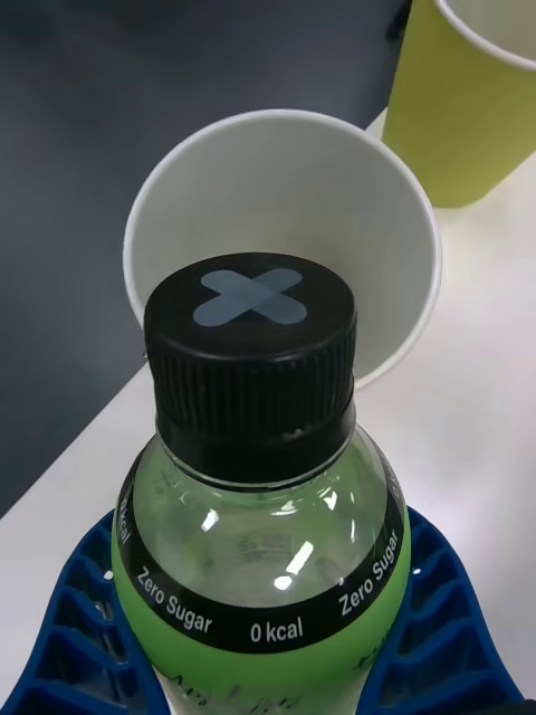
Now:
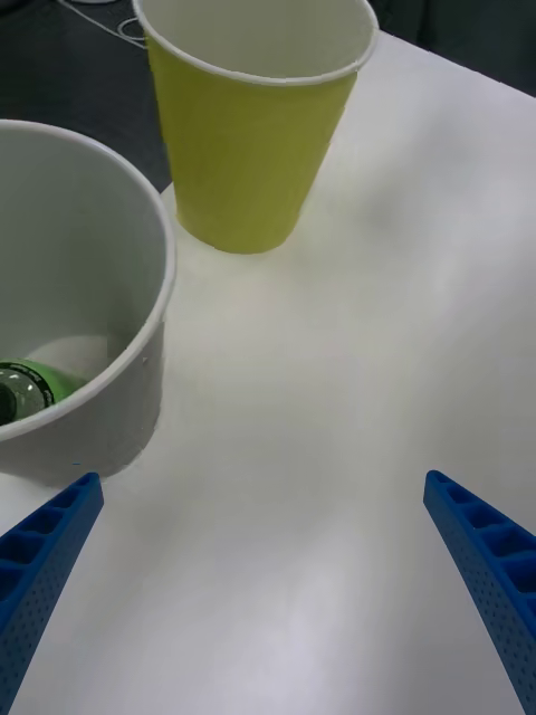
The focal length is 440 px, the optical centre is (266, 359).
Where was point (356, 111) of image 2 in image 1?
out of view
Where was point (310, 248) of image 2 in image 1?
[507, 210]
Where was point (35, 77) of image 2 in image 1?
out of view
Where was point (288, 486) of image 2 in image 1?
[440, 438]
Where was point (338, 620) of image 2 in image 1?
[460, 552]
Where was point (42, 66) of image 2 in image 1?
out of view
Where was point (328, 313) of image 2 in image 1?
[511, 284]
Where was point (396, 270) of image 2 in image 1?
out of view
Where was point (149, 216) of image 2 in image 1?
[416, 217]
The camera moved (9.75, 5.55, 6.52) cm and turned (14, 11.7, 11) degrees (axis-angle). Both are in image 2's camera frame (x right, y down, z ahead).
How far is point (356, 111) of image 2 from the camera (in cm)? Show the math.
Match in image 1: out of view, so can't triangulate
Depth ≈ 70.3 cm
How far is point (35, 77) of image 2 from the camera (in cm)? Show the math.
Match in image 1: out of view, so can't triangulate
Depth ≈ 176.9 cm
